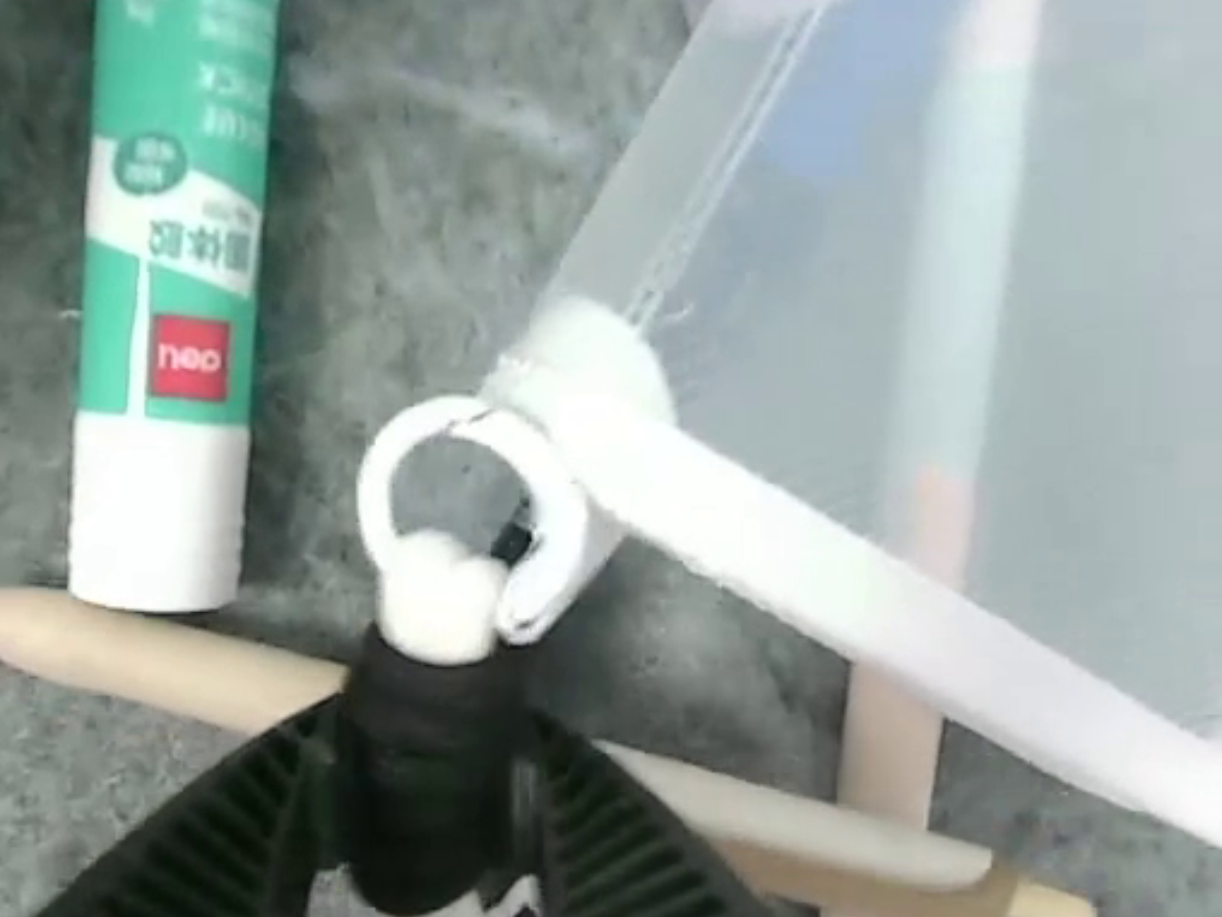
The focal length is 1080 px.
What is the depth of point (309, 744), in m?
0.121
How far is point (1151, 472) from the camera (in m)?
0.150
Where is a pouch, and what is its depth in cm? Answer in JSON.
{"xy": [934, 299], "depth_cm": 14.5}
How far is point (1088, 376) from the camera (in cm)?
14.8
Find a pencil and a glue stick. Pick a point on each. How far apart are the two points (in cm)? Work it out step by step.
Pencil: at (143, 655), depth ~ 13.5 cm
Glue stick: at (176, 299), depth ~ 11.9 cm
Gap in the image plane ~ 4.1 cm
Depth gap = 13.5 - 11.9 = 1.6 cm
Total distance = sqrt(gap in the image plane**2 + depth gap**2) = sqrt(4.1**2 + 1.6**2) = 4.4 cm
